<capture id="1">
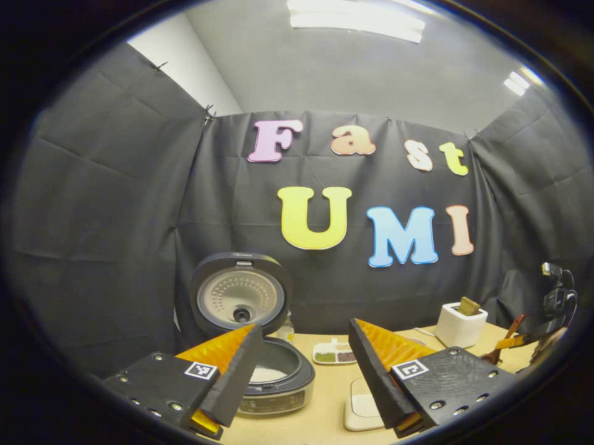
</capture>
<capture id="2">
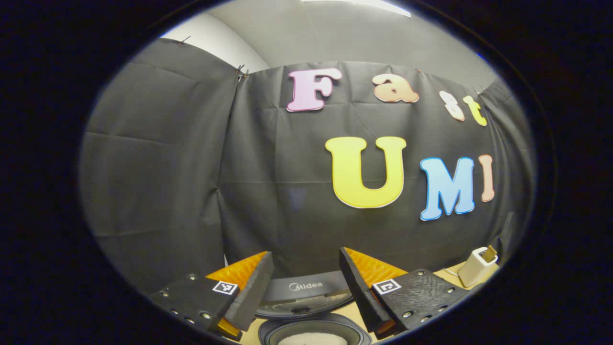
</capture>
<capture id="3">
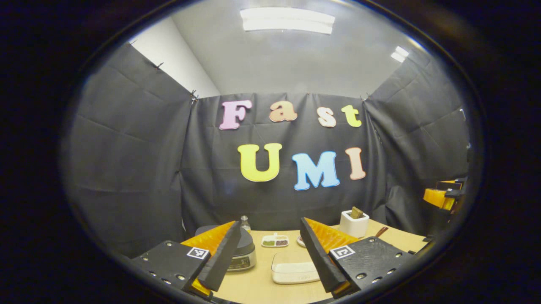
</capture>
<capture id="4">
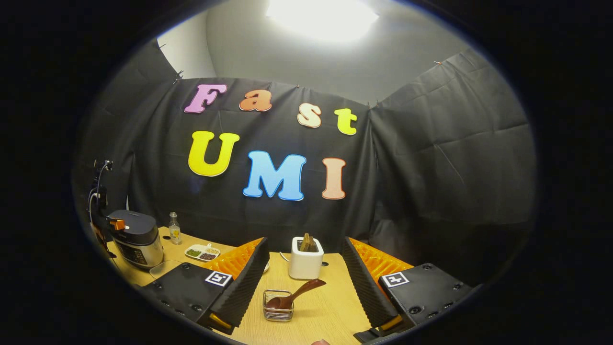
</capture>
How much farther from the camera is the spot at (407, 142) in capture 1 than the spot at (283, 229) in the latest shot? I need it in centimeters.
17.2cm.
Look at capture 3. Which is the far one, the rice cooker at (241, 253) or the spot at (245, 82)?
The spot at (245, 82).
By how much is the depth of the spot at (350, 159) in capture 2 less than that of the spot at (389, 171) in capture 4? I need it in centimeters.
32.2cm.
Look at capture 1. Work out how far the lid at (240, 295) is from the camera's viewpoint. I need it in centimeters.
~46.7cm.
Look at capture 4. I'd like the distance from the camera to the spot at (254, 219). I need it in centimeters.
~82.2cm.
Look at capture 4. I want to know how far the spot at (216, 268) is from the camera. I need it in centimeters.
~7.4cm.
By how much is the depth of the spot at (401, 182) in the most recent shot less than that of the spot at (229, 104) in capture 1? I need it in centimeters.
159.8cm.
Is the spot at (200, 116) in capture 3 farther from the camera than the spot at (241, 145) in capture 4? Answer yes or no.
Yes.
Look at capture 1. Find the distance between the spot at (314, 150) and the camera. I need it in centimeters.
~106.8cm.
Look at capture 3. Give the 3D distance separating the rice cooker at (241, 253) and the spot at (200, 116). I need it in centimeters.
~140.2cm.
